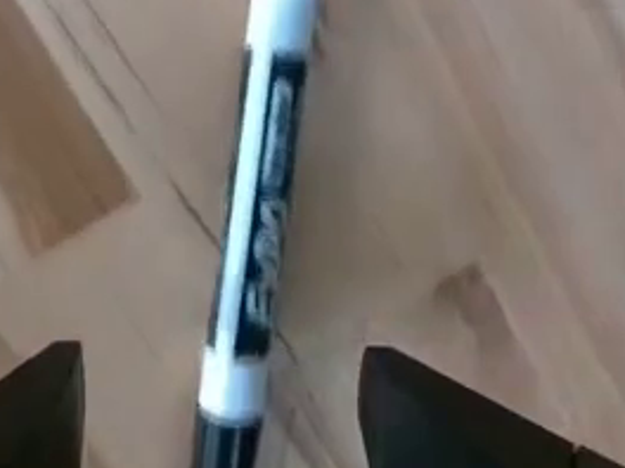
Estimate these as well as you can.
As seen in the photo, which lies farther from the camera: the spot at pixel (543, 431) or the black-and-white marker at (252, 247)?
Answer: black-and-white marker at (252, 247)
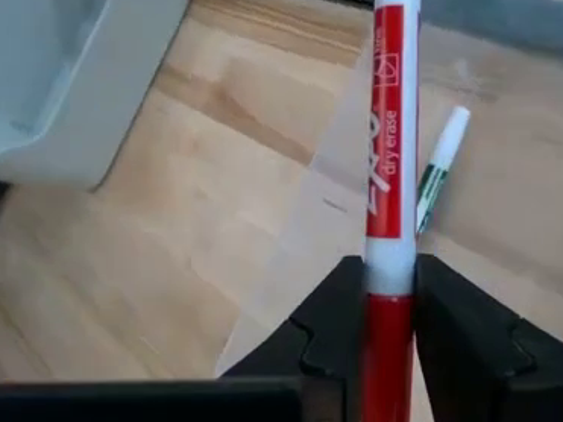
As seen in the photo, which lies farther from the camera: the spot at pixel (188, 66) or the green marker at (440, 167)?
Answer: spot at pixel (188, 66)
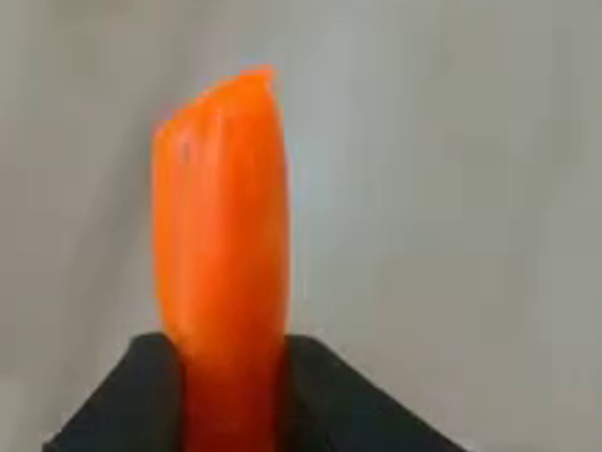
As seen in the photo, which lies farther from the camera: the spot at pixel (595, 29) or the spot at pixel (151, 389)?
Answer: spot at pixel (595, 29)
